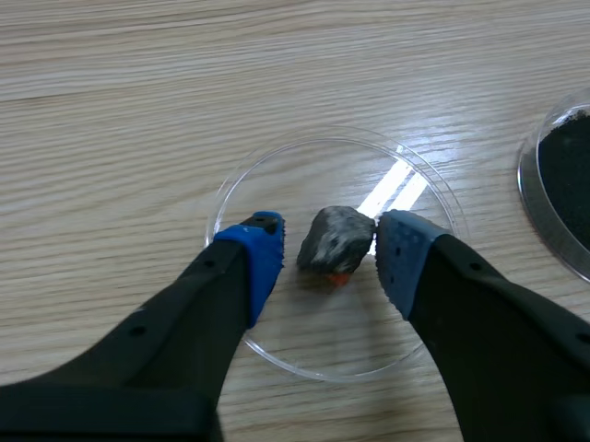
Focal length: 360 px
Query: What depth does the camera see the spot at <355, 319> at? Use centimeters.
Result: Looks like 12 cm.
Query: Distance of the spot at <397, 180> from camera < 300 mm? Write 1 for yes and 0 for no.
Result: 1
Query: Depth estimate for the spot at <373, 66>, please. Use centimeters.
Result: Roughly 16 cm.
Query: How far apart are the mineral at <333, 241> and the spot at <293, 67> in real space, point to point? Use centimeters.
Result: About 8 cm.
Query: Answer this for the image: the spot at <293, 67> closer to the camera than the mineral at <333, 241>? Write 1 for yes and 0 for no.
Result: 0
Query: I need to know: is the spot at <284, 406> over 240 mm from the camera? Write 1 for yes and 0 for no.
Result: 0
